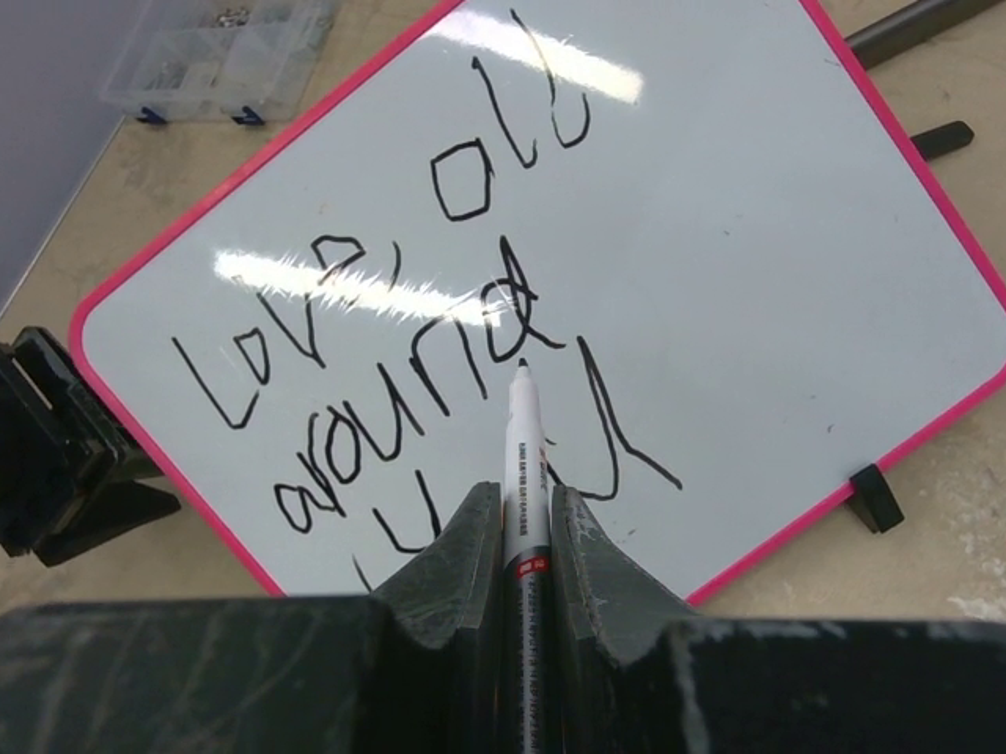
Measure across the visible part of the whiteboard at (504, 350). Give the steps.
True size ~ 34.7 cm
Opposite edges: (231, 546), (871, 88)
Size in pixels = sqrt((871 - 231)**2 + (546 - 88)**2) = 787 px
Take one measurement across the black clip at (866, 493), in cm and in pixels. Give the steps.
True size ~ 3.1 cm
Opposite edges: (856, 473), (886, 532)
Size in pixels = sqrt((886 - 856)**2 + (532 - 473)**2) = 66 px
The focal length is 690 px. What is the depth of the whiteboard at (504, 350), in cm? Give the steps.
Distance = focal length * true size / size in pixels = 690 * 34.7 / 787 = 30.4 cm
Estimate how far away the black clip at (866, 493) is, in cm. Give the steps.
Distance = focal length * true size / size in pixels = 690 * 3.1 / 66 = 32.4 cm
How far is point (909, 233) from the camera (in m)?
0.294
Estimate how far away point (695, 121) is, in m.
0.287
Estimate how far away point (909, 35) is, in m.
0.399
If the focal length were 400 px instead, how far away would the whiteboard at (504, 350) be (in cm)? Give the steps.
Distance = focal length * true size / size in pixels = 400 * 34.7 / 787 = 17.6 cm
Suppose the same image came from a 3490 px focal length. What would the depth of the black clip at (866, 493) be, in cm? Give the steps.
Distance = focal length * true size / size in pixels = 3490 * 3.1 / 66 = 163.9 cm
